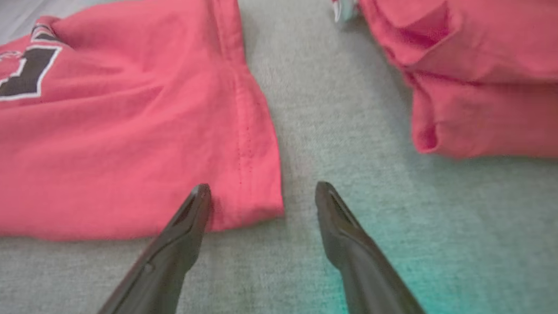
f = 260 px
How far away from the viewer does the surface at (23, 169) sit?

Approx. 0.11 metres.

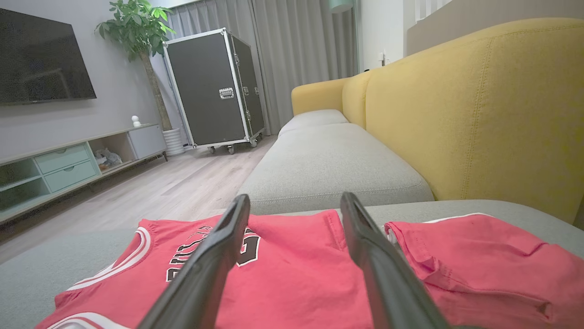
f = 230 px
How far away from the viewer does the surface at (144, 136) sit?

Approx. 2.51 metres.

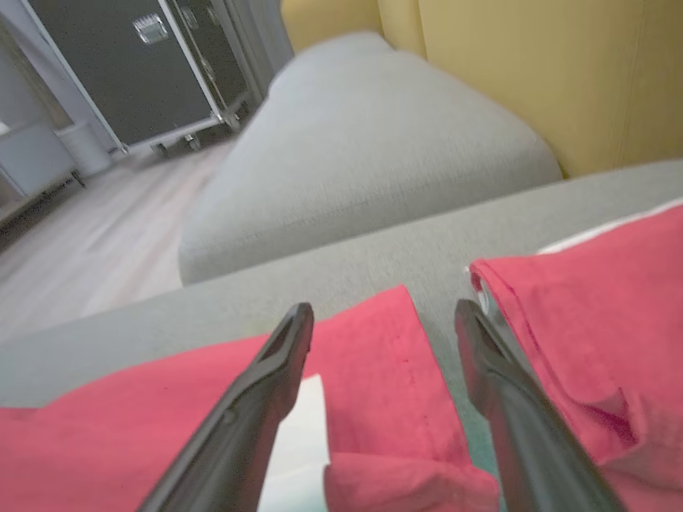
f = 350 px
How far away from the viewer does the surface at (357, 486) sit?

Approx. 0.11 metres.

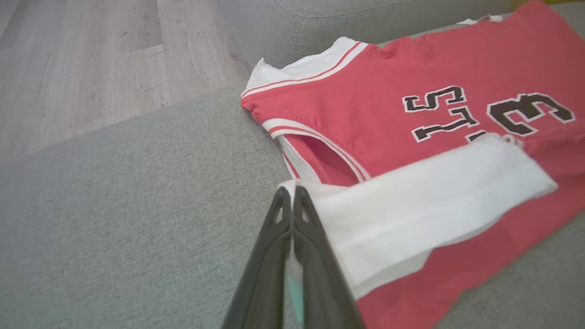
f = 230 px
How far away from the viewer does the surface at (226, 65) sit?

Approx. 0.80 metres.

